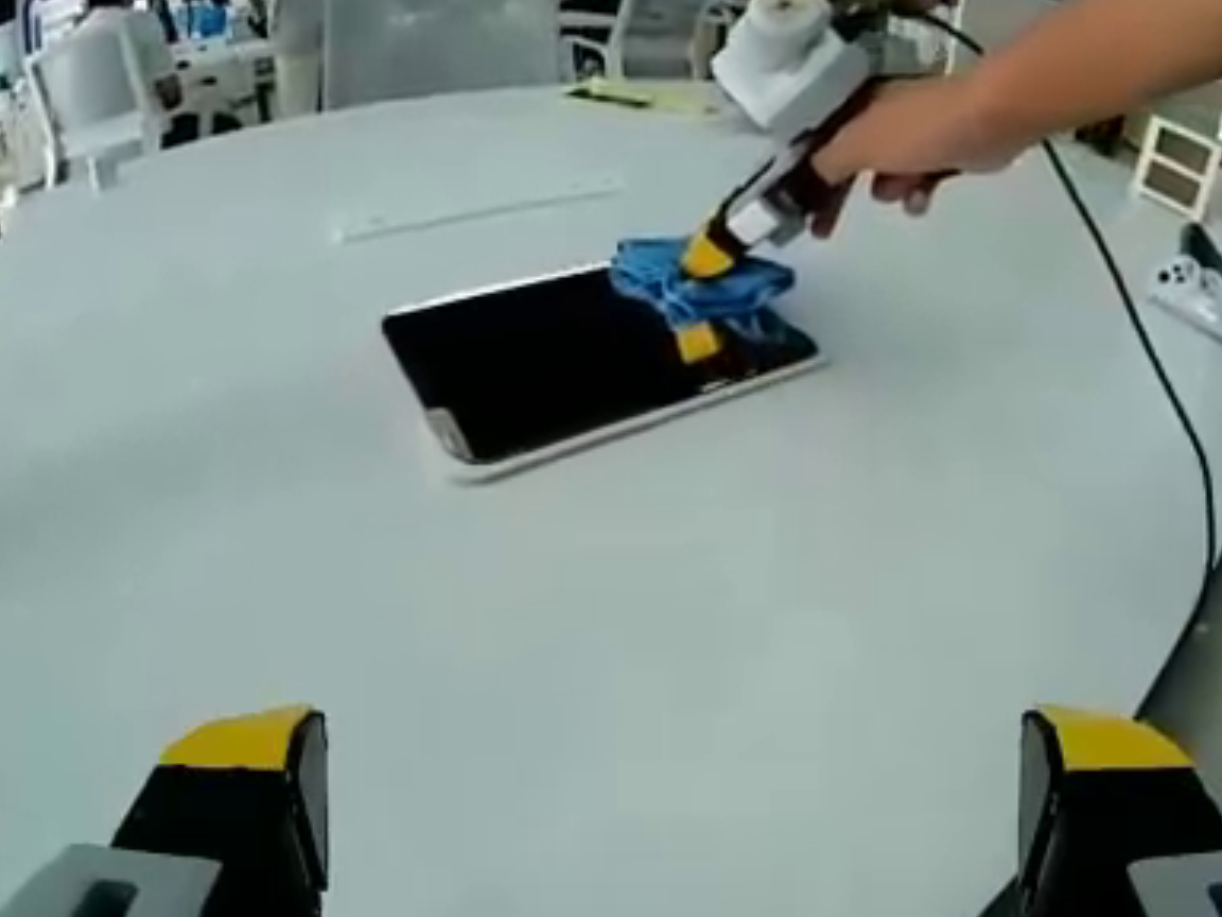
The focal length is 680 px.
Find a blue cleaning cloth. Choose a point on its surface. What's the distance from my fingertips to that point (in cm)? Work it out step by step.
Where the fingertips would meet: at (642, 681), depth ≈ 12.4 cm
Blue cleaning cloth: at (650, 278), depth ≈ 45.1 cm
Forward = object depth − fingertip depth = 45.1 − 12.4 = 32.7 cm
Right of the fingertips ≈ -0.1 cm
Down from the fingertips ≈ -14.7 cm
Distance = √(forward² + right² + down²) = √(32.7² + (-0.1)² + (-14.7)²) = 35.9 cm
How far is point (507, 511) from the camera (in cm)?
29.2
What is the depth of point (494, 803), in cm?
18.6
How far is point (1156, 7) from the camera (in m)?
0.192
